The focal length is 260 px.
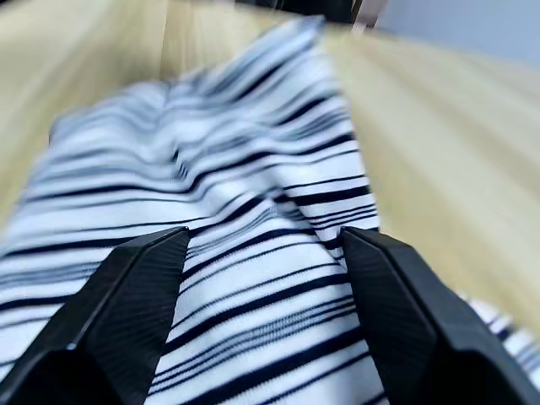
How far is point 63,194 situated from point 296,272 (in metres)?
0.106

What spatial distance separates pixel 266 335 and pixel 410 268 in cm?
4.8

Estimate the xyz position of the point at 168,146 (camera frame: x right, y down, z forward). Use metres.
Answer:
(-0.057, -0.040, 0.144)

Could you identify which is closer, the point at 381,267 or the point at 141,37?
the point at 381,267

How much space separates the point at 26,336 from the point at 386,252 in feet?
0.357

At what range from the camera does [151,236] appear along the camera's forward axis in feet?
0.273

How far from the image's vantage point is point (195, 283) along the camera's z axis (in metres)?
0.094

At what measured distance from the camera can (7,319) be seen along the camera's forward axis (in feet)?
0.256

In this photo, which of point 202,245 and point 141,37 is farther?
point 141,37

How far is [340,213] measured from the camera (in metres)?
0.117

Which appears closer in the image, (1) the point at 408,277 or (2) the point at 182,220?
(1) the point at 408,277

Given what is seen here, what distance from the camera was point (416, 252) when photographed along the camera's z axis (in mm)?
69

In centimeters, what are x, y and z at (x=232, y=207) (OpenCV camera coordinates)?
(-1.7, -0.5, 11.8)

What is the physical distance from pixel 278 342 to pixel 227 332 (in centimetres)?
1.7

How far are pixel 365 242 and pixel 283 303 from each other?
3.5 cm

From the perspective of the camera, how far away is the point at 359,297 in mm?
79

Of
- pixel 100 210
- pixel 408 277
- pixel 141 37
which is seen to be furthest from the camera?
pixel 141 37

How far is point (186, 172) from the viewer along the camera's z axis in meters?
0.132

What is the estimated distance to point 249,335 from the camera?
83 mm

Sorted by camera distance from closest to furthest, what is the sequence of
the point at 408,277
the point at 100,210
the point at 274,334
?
the point at 408,277, the point at 274,334, the point at 100,210

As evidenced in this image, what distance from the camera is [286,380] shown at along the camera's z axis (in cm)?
7.6

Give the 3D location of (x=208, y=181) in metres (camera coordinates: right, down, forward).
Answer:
(-0.030, -0.017, 0.126)

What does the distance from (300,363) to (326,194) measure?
0.232ft
